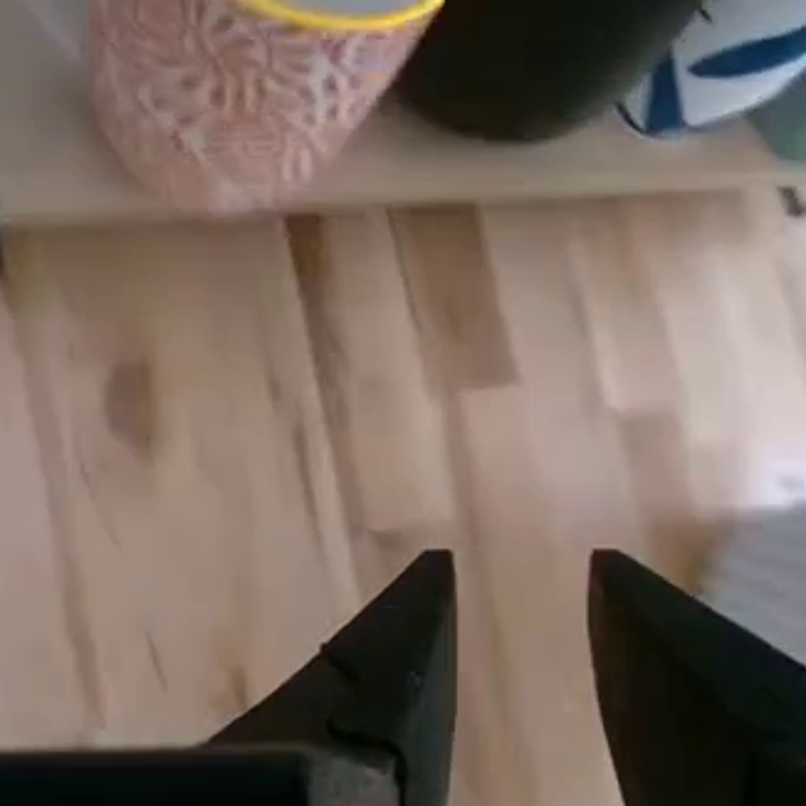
The in-plane displacement between the gripper axis and the patterned orange-and-white mug amounts to 6.0 centimetres to the left and 6.9 centimetres up.
The gripper's remaining advance to be level with the patterned orange-and-white mug is 9.8 centimetres.
